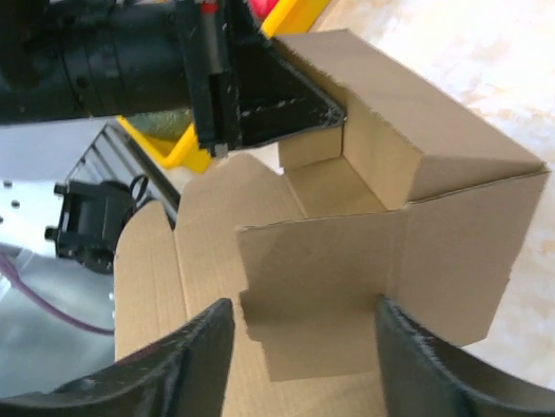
- the box @ (x=302, y=244) depth (from camera): 12.6cm.
